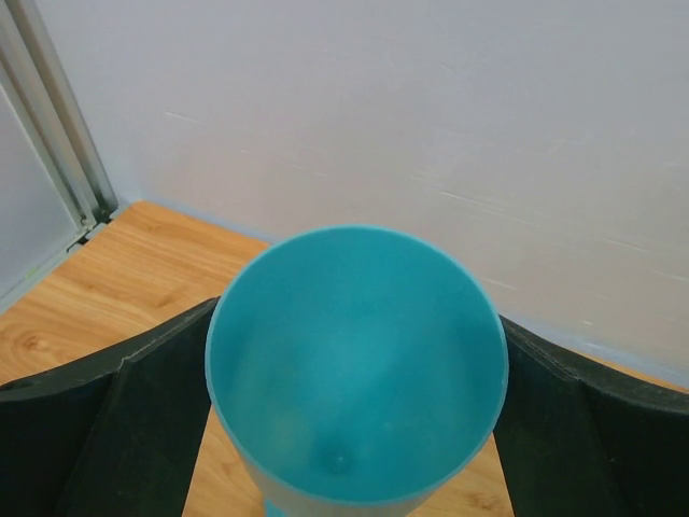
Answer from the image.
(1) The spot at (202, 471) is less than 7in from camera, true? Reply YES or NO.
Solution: NO
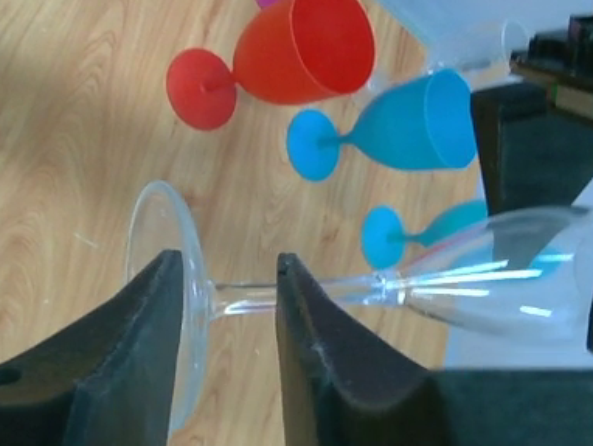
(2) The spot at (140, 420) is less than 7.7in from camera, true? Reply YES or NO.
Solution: YES
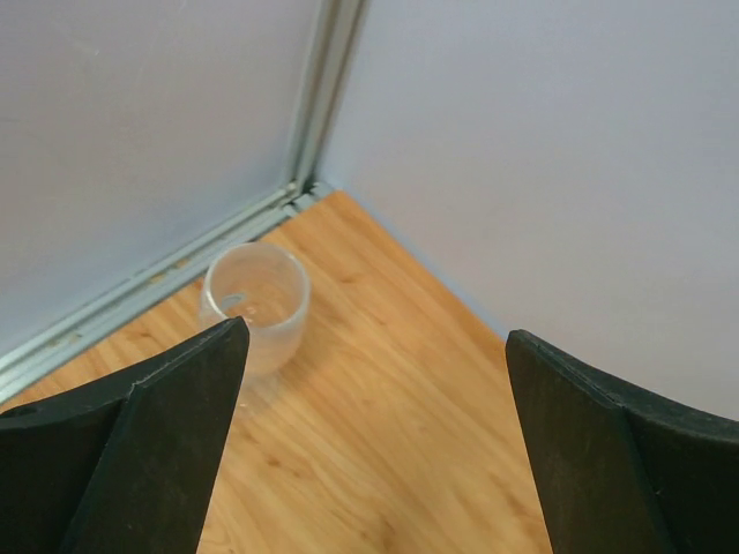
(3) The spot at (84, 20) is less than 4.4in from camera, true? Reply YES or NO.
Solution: NO
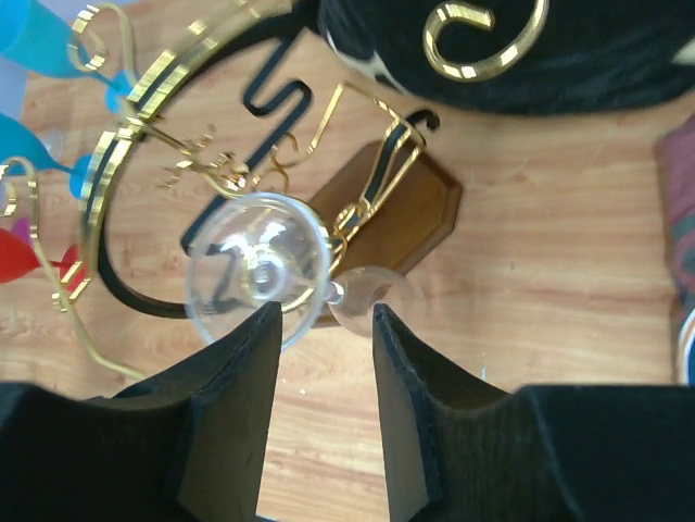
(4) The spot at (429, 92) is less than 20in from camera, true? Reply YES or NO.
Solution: YES
